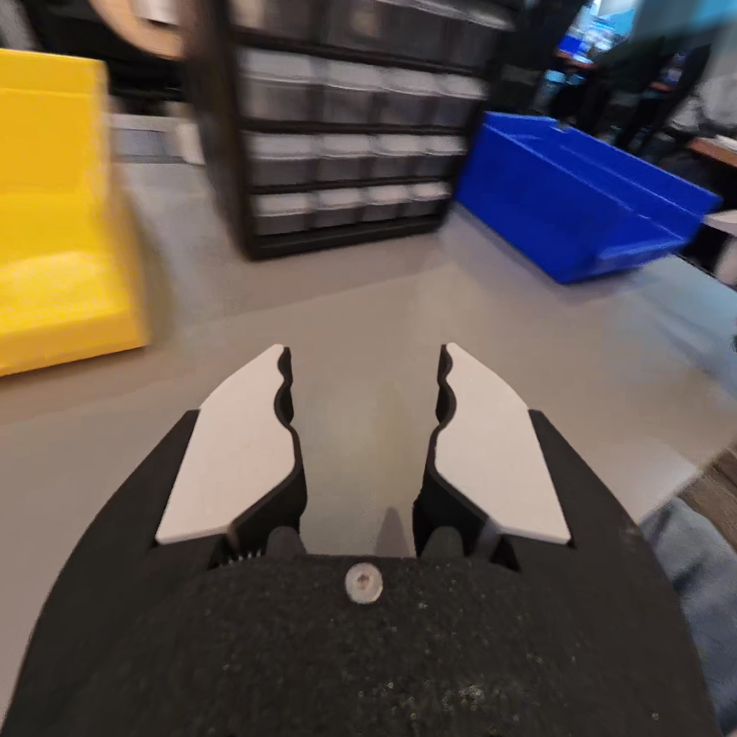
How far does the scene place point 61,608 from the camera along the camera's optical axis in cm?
5.0

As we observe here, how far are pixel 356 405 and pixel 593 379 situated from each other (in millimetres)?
227

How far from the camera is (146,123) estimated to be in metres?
0.476

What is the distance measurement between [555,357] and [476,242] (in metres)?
0.206

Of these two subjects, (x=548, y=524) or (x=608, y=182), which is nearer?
(x=548, y=524)

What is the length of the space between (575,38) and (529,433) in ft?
12.954

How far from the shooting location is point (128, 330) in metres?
0.191

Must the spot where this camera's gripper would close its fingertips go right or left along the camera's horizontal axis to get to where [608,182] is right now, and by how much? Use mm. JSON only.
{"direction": "right", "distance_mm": 367}

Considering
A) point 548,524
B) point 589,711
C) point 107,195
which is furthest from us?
point 107,195

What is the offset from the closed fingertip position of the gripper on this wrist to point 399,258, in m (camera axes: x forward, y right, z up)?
(0.218, 0.037, 0.118)

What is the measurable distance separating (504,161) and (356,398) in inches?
15.12

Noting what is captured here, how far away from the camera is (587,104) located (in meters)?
2.781

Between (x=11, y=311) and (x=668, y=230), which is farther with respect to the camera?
(x=668, y=230)

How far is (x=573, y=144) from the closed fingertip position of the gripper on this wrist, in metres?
0.605

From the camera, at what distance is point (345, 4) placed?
0.685 feet

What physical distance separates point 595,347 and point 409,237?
0.807ft

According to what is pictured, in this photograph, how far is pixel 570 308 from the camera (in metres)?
0.357

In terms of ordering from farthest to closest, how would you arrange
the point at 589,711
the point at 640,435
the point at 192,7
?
the point at 640,435
the point at 192,7
the point at 589,711

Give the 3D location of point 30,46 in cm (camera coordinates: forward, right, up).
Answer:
(169.1, -184.9, 176.1)

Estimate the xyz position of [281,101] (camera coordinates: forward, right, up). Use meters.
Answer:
(0.229, -0.065, 0.198)

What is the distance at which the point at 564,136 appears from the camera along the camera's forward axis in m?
0.510

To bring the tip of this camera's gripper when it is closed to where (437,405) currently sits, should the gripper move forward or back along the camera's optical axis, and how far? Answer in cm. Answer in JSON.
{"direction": "forward", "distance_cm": 9.3}

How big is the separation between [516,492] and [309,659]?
0.049 metres

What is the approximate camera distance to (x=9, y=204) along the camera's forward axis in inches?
11.63

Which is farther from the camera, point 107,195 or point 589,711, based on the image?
point 107,195

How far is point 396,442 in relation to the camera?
21.5cm

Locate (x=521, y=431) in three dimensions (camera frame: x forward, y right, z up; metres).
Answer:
(0.082, 0.041, -0.017)
